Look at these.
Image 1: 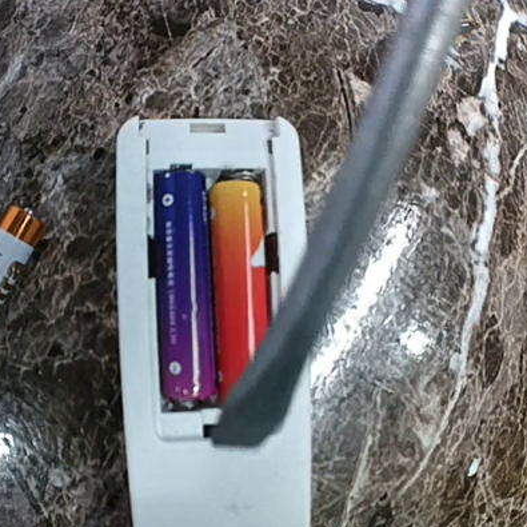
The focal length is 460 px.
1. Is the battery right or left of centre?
left
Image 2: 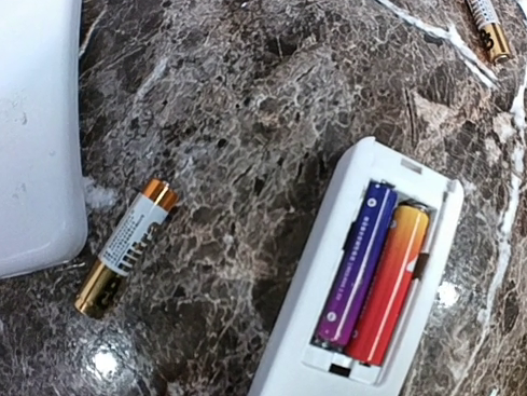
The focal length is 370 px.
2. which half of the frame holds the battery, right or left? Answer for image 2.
right
